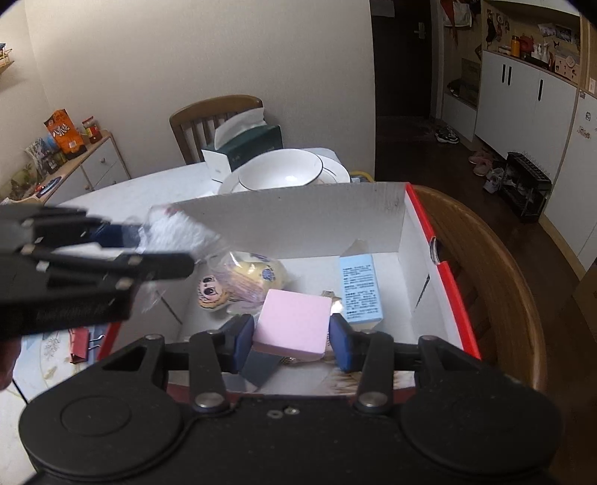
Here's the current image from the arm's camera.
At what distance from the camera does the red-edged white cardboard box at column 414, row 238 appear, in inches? 10 inches.
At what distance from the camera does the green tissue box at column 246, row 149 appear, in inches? 19 inches.
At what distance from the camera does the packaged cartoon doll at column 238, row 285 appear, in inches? 11 inches.
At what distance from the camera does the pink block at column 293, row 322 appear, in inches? 6 inches.
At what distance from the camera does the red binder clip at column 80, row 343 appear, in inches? 11 inches.
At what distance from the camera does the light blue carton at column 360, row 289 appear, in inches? 9 inches.
